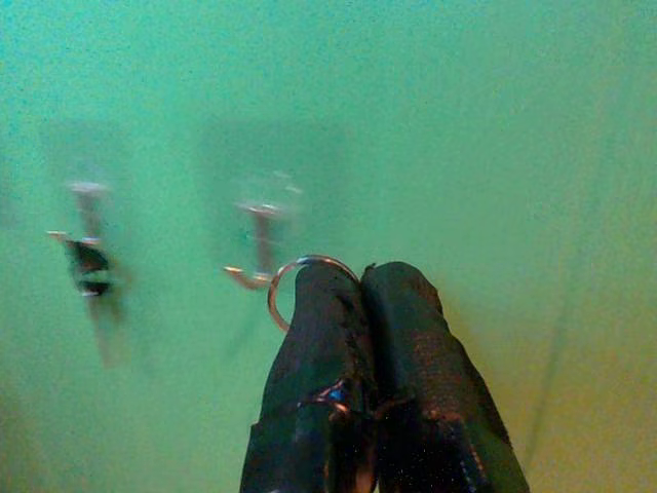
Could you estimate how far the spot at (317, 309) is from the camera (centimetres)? 7.4 centimetres, roughly.
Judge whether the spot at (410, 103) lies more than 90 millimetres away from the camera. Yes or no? Yes.
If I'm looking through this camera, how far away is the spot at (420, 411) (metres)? 0.060 metres.
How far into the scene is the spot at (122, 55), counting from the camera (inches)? 7.5 inches from the camera.
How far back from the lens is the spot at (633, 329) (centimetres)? About 12.1 centimetres from the camera.
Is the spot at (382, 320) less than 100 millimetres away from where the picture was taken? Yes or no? Yes.
